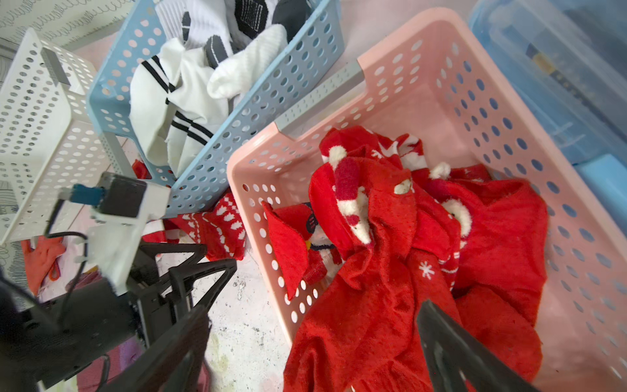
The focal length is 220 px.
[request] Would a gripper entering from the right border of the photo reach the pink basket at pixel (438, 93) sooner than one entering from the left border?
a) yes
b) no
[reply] a
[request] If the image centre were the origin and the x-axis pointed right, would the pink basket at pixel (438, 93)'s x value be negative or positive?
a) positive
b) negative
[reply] a
